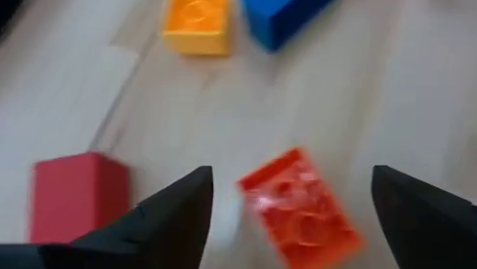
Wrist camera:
### From the camera's view, the space between the yellow block located at (196,22) and the small red cube-like plastic block located at (81,196) lies on which side of the small red cube-like plastic block located at (81,196), left or right?
Right

### If the small red cube-like plastic block located at (81,196) were pushed a little toward the left edge of the frame, would it get farther from the centre?
Yes

